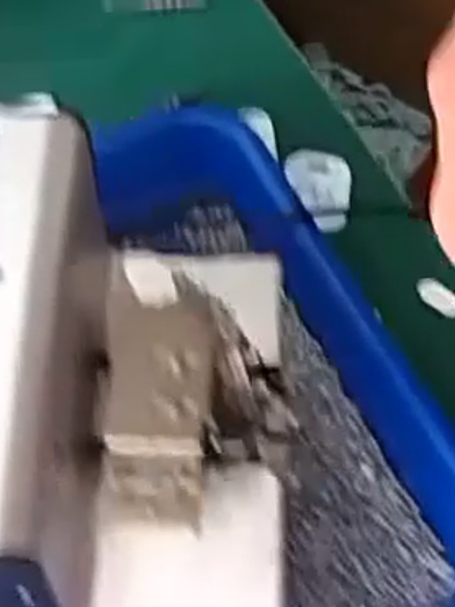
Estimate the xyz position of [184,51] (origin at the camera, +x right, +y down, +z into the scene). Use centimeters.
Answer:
(-2.0, -12.0, 52.2)

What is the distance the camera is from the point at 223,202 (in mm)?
446

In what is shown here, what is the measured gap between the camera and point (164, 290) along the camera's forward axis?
13.26 inches

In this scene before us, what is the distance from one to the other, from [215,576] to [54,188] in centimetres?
11.3

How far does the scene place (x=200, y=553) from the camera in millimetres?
300

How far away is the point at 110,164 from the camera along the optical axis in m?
0.452

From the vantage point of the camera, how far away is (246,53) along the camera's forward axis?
520 mm

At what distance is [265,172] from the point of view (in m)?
0.437

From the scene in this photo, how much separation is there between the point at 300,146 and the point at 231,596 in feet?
0.809

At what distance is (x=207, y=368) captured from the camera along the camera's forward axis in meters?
0.305

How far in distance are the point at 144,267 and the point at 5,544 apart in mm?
128

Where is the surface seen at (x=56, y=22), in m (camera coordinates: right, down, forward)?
(-0.081, -0.134, 0.523)

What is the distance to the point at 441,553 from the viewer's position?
1.252 feet

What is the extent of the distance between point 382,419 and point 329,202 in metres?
0.105

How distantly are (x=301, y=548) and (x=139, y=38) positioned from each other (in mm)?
265

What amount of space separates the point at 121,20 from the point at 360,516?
0.271 meters

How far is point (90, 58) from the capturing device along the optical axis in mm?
518

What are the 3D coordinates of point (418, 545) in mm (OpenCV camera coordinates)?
(68, 86, 383)
